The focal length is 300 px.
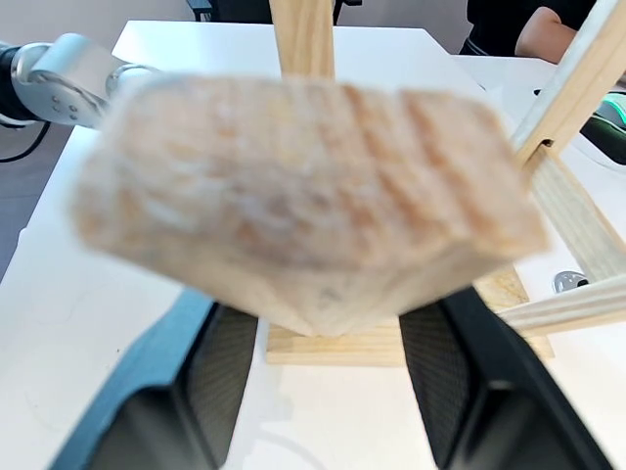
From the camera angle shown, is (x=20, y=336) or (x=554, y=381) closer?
(x=554, y=381)

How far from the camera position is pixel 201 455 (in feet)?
0.210

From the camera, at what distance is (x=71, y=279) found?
272 millimetres

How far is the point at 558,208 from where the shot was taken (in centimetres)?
18.0

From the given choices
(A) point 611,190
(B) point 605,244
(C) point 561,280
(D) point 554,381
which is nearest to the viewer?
(D) point 554,381

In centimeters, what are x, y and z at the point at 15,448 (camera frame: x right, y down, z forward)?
(-21.0, 13.8, 19.9)

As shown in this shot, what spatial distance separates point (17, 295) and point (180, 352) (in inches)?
12.26

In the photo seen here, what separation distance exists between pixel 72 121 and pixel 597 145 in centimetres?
69.8

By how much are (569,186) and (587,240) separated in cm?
3.5

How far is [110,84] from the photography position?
0.821ft

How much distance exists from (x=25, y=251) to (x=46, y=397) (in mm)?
150

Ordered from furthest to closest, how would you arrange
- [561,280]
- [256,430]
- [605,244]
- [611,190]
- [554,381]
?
[611,190], [561,280], [256,430], [605,244], [554,381]

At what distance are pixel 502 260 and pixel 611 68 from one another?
20.4cm

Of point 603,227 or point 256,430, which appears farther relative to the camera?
point 256,430

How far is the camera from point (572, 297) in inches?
6.58

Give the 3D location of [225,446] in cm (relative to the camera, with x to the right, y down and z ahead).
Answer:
(-2.2, 4.8, 7.3)

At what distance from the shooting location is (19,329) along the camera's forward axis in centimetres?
24.3

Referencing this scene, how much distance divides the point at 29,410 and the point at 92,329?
0.217 ft

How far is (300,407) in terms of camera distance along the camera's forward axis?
9.01 inches

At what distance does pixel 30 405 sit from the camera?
0.215 metres

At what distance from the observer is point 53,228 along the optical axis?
301mm

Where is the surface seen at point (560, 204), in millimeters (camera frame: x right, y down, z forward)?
(147, -28, 179)

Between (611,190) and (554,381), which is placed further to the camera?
(611,190)
